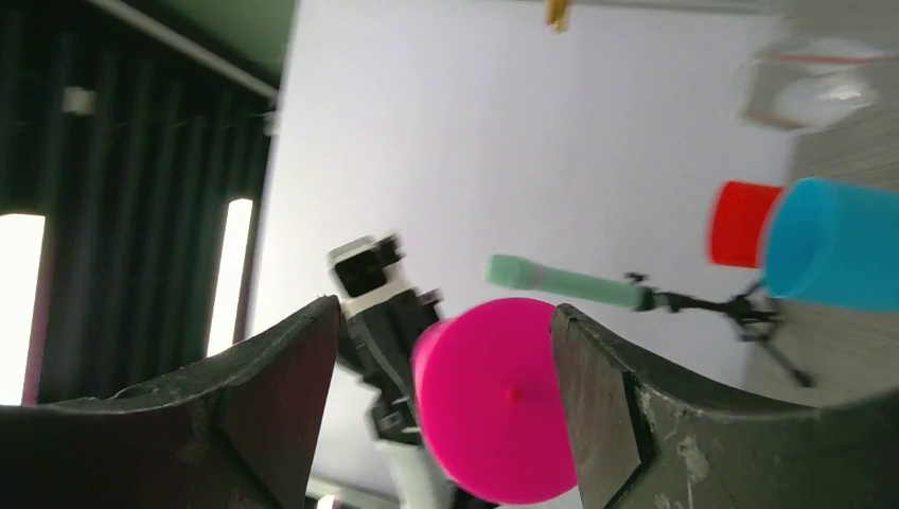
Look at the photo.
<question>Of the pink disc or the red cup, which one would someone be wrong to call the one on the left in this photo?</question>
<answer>The red cup.</answer>
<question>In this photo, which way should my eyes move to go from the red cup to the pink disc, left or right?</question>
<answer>Left.</answer>
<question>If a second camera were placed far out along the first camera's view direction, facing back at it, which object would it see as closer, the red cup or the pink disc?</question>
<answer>The red cup.</answer>
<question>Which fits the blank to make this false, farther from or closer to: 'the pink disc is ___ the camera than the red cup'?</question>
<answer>Farther from.</answer>
